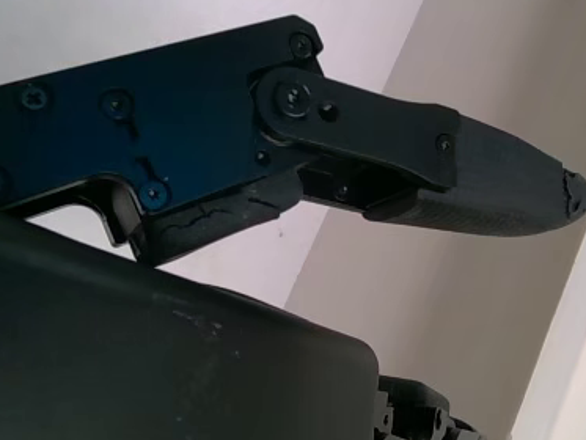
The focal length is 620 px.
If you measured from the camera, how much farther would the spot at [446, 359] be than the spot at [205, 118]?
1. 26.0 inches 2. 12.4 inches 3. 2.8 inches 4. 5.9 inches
1. 26.0 inches
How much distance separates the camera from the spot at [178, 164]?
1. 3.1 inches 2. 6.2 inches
1. 3.1 inches
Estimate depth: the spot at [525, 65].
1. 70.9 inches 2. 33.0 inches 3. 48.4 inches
2. 33.0 inches
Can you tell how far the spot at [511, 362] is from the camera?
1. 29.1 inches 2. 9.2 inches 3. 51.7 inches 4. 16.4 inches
1. 29.1 inches
